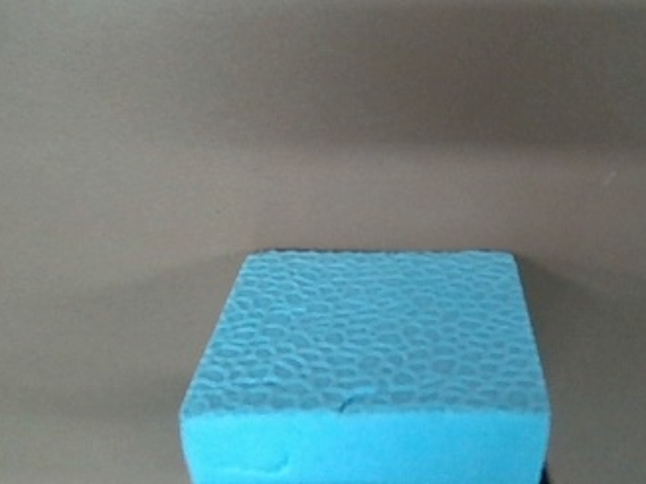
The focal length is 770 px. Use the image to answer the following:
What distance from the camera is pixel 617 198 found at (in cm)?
16.2

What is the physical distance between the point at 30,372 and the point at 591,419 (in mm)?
141

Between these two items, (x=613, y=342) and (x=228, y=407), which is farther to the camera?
(x=613, y=342)

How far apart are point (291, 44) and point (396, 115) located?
2.6 centimetres

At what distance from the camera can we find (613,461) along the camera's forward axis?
0.625ft

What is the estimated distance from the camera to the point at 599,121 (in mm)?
156

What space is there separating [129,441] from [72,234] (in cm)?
5.8

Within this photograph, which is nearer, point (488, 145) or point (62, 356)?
point (488, 145)

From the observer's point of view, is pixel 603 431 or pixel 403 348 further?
pixel 603 431

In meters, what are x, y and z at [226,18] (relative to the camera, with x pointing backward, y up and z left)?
(-0.160, 0.046, 0.019)

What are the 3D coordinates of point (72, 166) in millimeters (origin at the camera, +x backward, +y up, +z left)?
(-178, 17, 55)

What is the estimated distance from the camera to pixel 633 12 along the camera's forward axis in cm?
14.6

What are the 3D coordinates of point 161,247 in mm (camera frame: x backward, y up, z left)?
(-183, -1, 37)

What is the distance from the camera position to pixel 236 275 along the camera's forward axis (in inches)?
7.22

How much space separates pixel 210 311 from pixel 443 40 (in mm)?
84

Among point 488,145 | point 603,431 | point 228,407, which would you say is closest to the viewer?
point 228,407

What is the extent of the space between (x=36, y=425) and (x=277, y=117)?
0.347ft

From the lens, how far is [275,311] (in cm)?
14.8

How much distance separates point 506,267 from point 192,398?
73 millimetres

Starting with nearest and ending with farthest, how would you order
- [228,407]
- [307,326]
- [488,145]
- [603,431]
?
[228,407] → [307,326] → [488,145] → [603,431]

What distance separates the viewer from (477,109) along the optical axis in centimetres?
15.9

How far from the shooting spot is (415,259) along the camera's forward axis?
0.547ft

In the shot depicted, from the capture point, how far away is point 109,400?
0.203 metres
